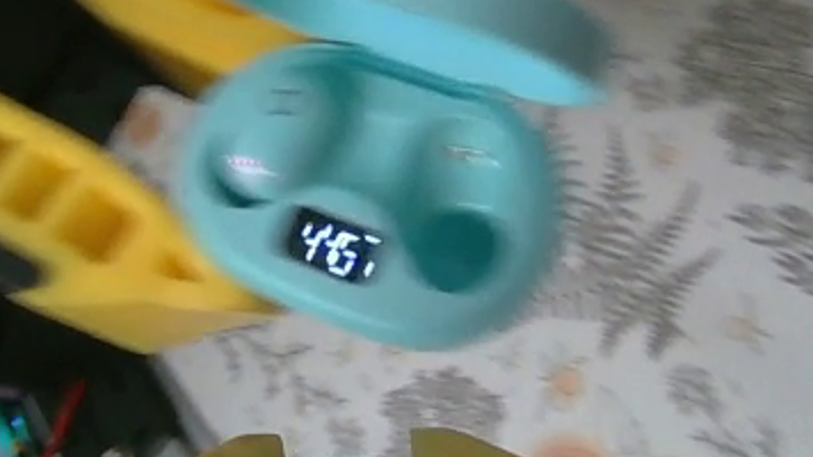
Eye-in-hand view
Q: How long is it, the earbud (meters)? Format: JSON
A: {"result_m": 0.020}
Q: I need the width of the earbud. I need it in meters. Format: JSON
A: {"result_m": 0.013}
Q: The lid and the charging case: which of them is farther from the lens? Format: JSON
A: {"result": "charging case"}
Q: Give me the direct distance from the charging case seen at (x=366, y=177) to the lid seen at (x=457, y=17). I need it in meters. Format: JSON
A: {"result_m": 0.037}
